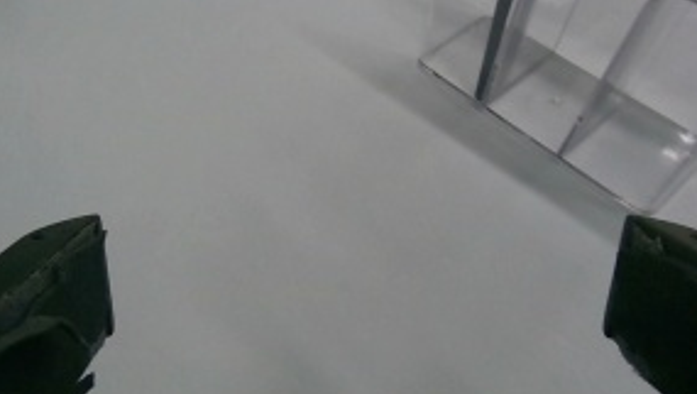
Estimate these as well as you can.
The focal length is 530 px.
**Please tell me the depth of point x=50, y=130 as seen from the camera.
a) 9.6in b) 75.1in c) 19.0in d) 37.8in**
a

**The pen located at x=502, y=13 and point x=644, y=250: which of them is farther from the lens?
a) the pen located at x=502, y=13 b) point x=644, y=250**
a

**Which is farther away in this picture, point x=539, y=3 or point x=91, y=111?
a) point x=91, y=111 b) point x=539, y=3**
a

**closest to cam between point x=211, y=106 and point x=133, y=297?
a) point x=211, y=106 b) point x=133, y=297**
b

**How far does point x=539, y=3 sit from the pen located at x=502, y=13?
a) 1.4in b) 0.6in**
b

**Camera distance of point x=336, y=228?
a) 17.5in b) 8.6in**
b

